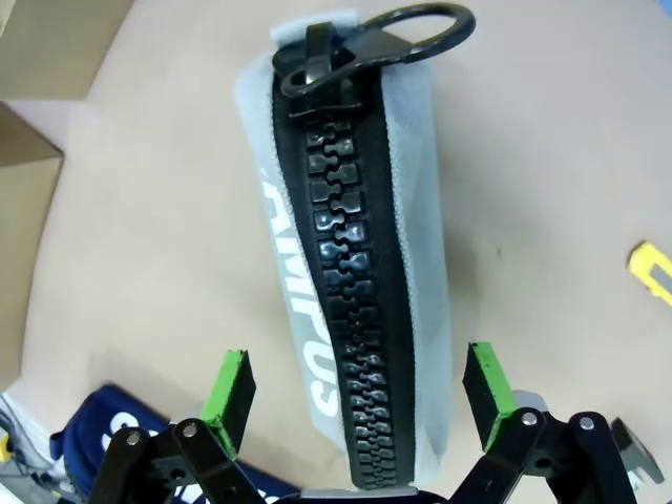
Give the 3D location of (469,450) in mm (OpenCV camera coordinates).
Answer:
(98, 140, 244)

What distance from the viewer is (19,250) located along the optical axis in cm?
19.2

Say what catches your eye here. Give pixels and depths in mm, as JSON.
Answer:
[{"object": "grey bag", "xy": [347, 264], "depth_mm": 109}]

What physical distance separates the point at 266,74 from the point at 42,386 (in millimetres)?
339

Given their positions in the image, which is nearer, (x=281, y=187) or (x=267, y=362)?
(x=281, y=187)

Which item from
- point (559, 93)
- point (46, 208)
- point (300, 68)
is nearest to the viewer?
point (300, 68)

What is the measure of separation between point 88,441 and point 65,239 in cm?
14.1

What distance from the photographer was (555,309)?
206 millimetres

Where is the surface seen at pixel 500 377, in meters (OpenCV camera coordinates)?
(0.052, 0.038, 0.111)

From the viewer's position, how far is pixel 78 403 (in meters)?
0.263

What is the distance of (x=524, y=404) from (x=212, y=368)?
196 mm

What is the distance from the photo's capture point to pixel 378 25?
0.110 metres

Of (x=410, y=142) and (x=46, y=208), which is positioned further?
(x=46, y=208)

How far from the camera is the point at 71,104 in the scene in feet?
0.616

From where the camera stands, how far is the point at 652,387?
0.221 m

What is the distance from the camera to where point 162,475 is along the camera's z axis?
0.296ft

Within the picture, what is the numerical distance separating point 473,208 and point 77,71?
236mm

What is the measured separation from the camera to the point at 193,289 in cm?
21.9
